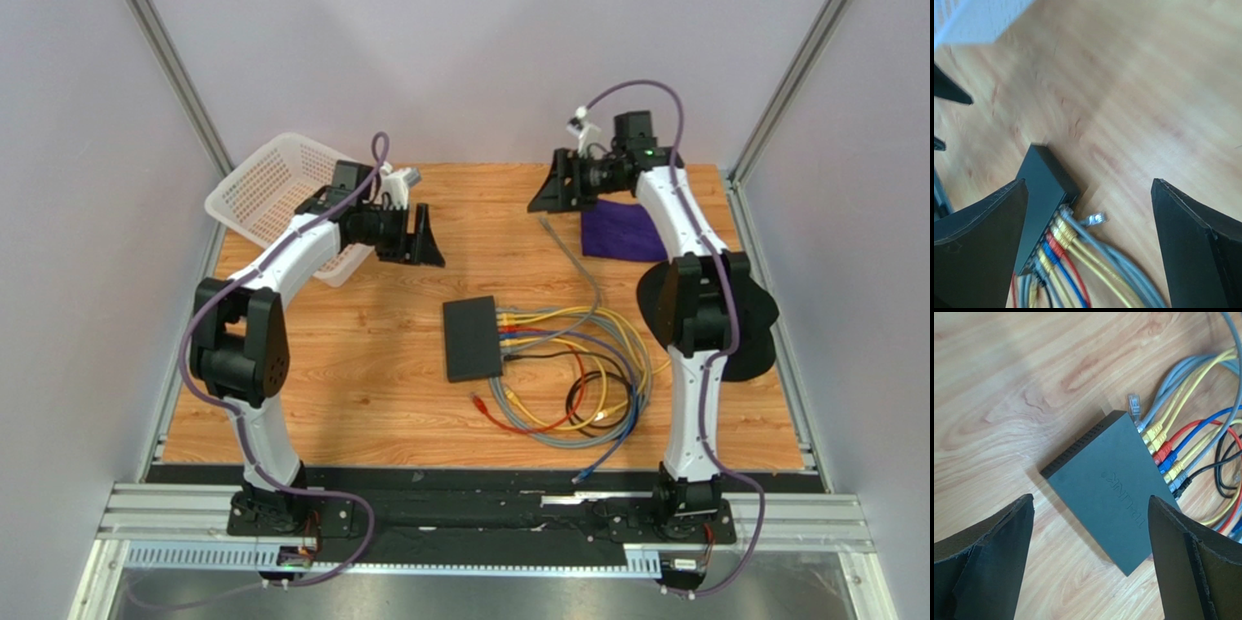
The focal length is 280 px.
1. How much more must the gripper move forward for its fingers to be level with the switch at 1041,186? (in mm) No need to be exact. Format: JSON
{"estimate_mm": 113}
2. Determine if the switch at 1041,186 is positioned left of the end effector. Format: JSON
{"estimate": true}
